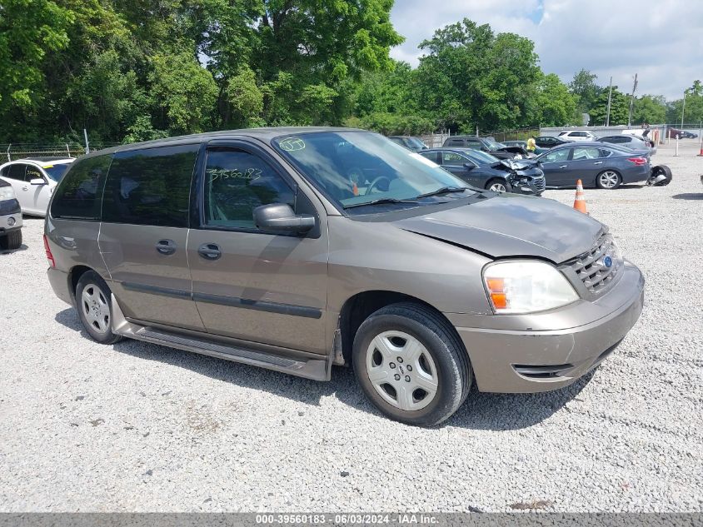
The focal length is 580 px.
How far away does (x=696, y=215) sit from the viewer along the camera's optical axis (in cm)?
1143

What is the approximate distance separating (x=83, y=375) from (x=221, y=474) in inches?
82.6

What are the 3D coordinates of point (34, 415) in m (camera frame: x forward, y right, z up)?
(4.03, -2.20, -1.05)

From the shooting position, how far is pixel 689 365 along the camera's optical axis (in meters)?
4.05

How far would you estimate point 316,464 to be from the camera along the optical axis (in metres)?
3.18

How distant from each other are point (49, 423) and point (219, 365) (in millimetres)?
1298

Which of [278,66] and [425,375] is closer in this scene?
[425,375]

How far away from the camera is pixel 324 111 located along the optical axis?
35468 millimetres

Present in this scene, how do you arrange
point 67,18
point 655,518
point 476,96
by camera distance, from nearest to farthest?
point 655,518 < point 67,18 < point 476,96

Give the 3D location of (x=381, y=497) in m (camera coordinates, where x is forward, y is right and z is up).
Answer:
(2.86, 0.15, -1.15)

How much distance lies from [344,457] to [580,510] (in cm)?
123

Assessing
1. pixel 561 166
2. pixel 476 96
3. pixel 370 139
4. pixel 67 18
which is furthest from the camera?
pixel 476 96

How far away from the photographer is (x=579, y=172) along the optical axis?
17.6 m

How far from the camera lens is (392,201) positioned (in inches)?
152

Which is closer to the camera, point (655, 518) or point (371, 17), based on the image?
point (655, 518)

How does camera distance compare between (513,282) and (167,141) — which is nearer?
(513,282)

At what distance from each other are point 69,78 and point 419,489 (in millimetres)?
30568

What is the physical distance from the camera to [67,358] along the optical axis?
200 inches

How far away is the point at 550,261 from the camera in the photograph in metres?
3.16

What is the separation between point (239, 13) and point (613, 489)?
33142mm

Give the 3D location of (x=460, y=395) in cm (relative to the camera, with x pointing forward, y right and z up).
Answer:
(327, 61, -74)

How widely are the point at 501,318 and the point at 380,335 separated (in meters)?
0.74

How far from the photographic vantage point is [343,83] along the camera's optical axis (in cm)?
3656
